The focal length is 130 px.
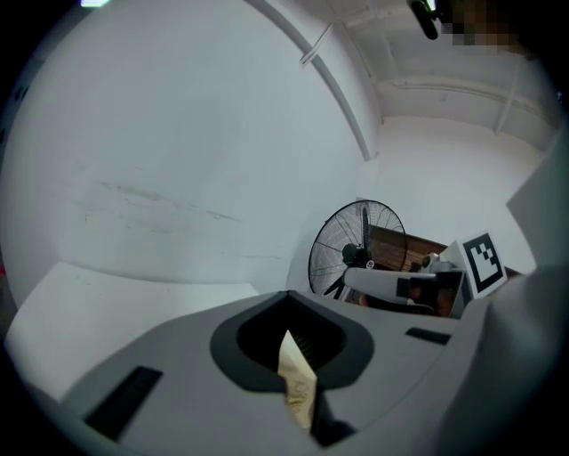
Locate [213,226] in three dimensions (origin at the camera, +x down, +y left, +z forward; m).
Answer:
(-0.002, 0.273, 0.475)

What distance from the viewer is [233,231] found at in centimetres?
53.5

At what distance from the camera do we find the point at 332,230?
760mm

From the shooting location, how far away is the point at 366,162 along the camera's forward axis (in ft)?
4.464

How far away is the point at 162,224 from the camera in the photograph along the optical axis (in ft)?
1.145

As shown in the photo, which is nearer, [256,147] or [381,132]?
[256,147]

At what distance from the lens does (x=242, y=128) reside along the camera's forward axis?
0.439m

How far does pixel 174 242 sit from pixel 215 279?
0.757 feet

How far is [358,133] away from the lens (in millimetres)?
1037

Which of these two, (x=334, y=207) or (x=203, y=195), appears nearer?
(x=203, y=195)

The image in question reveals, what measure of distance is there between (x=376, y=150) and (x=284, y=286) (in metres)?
1.928

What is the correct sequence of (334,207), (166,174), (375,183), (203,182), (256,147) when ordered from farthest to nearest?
1. (375,183)
2. (334,207)
3. (256,147)
4. (203,182)
5. (166,174)

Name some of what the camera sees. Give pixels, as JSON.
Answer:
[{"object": "pants", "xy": [296, 385]}]

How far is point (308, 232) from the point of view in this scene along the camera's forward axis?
2.923ft

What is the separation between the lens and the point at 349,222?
773mm

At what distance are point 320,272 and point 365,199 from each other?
43.72 inches

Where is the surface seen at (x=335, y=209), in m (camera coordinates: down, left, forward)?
(-0.149, -0.427, 1.097)

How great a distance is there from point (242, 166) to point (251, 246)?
353 millimetres
